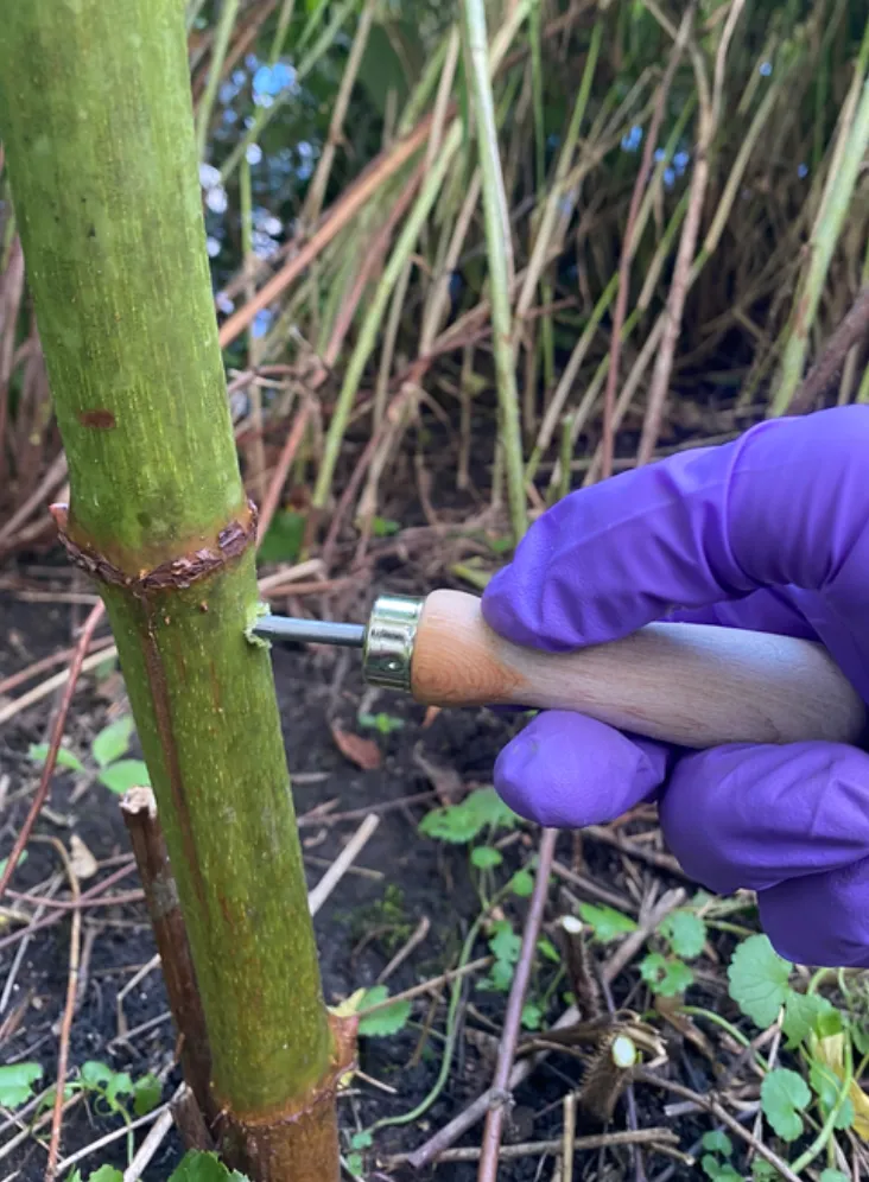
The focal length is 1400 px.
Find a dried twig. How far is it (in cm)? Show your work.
Position in the image: (633, 247)
Endpoints: (601, 475), (686, 8)
Size in pixels = √((686 - 601)² + (475 - 8)²) = 475 px
True size ≈ 23.2 cm
Depth = focal length × true size / size in pixels = 1400 × 23.2 / 475 = 68.4 cm
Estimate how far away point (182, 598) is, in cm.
40.9
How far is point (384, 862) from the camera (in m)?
0.666
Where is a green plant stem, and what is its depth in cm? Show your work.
Position in the image: (379, 311)
Endpoints: (311, 500), (457, 122)
Size in pixels = √((457 - 311)² + (500 - 122)²) = 405 px
True size ≈ 22.4 cm
Depth = focal length × true size / size in pixels = 1400 × 22.4 / 405 = 77.4 cm
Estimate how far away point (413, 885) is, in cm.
65.5
